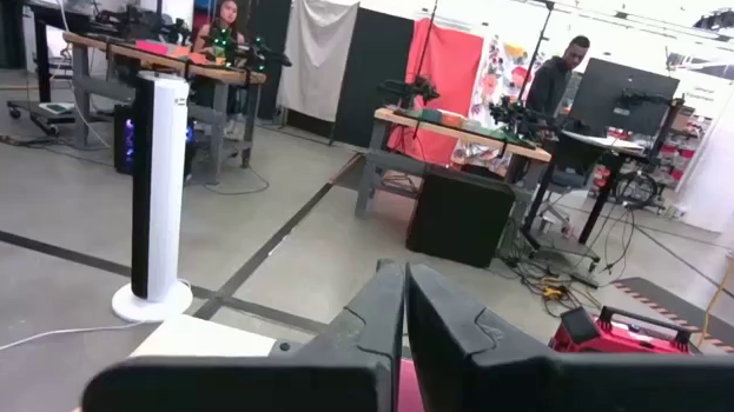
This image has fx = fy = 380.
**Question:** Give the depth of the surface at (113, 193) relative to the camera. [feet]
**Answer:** ~8 feet

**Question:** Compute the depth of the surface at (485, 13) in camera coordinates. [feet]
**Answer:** ~14 feet

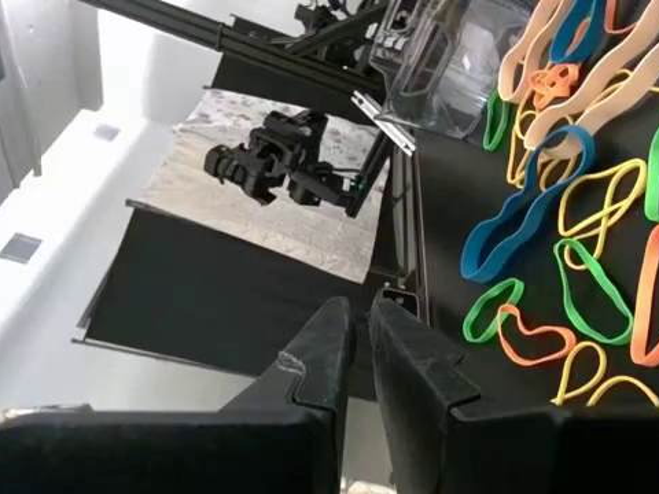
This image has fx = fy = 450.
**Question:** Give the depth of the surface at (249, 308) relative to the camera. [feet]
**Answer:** ~9 feet

